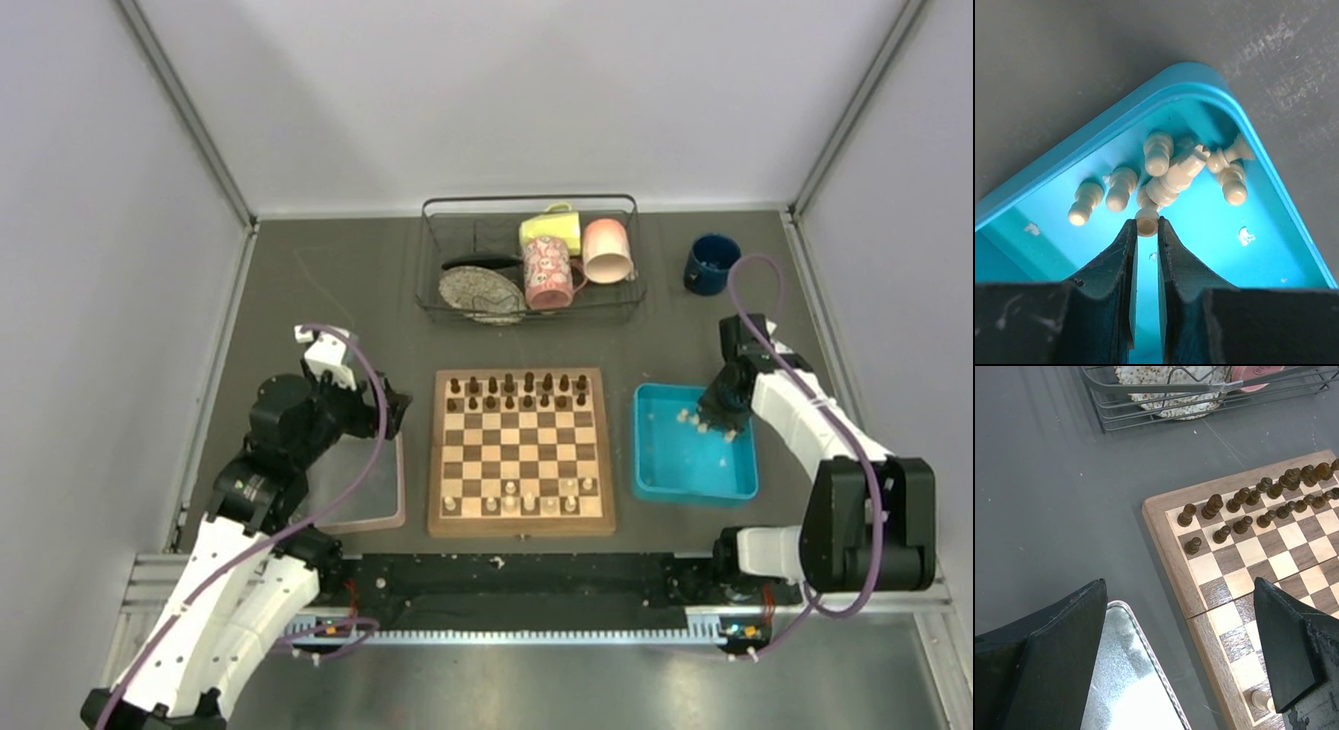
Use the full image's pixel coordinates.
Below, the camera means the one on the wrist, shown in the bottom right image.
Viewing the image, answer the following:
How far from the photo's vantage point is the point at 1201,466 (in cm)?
39.6

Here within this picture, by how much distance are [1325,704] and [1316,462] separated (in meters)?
0.403

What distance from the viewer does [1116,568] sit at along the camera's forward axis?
1.109 ft

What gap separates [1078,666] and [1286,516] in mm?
321

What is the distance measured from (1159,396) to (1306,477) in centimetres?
21.4

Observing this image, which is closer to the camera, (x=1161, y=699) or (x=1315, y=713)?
(x=1315, y=713)

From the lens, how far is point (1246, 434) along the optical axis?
1.393ft

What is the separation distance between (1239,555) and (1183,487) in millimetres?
116

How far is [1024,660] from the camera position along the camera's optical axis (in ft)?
0.247

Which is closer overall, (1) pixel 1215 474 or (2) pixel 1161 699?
(2) pixel 1161 699

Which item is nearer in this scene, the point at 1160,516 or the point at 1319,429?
the point at 1160,516

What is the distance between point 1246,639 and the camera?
0.307 m

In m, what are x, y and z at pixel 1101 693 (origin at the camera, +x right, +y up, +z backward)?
(-0.054, -0.144, -0.296)

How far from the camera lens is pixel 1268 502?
0.364 m

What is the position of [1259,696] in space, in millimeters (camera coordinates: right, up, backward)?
(102, -148, -287)

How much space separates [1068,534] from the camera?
1.126 ft

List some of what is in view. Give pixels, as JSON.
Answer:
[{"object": "clear tray", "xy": [1127, 669]}]

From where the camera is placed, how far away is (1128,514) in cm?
36.0
